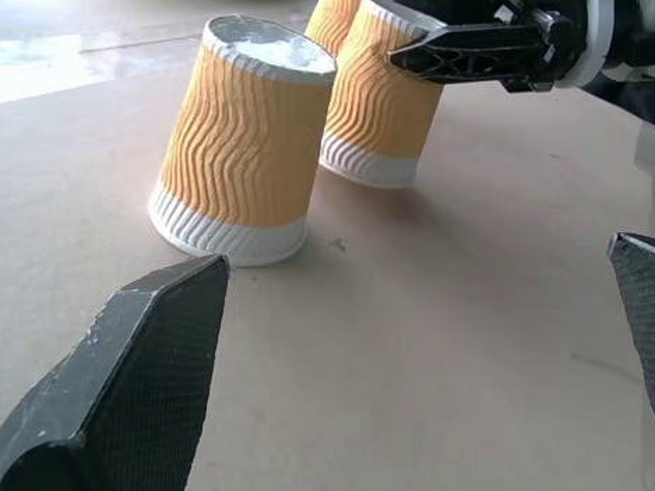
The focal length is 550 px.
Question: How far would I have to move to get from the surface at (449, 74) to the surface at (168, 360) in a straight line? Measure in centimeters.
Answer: 24.2 centimeters

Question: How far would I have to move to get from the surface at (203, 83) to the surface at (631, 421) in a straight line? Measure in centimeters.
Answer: 22.7 centimeters

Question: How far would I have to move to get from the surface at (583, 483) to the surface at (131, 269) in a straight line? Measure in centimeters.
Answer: 18.8 centimeters

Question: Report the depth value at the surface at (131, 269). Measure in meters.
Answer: 0.218 meters

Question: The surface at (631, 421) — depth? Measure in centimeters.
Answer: 22.9 centimeters

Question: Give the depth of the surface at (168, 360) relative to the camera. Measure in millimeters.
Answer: 76 millimeters

